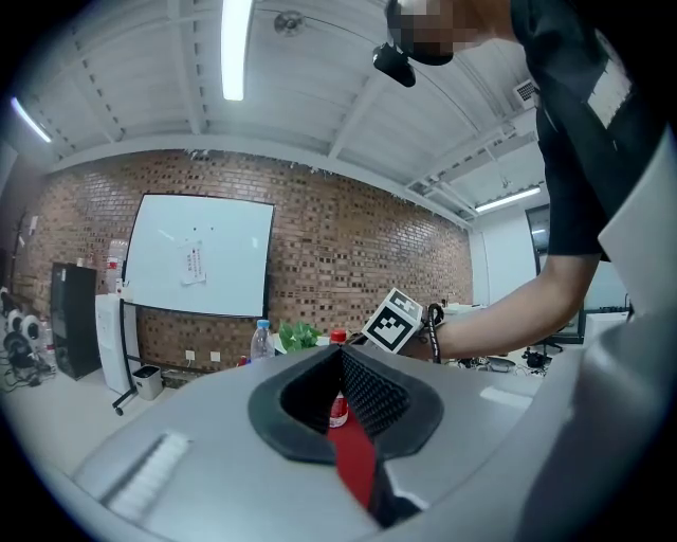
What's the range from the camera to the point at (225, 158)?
The camera is 1.35 m from the point at (225, 158).
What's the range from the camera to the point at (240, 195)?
The camera is 1.40 m from the point at (240, 195).
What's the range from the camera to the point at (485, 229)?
The camera is 2.86 m from the point at (485, 229).
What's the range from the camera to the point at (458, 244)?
The camera is 2.93 m from the point at (458, 244).
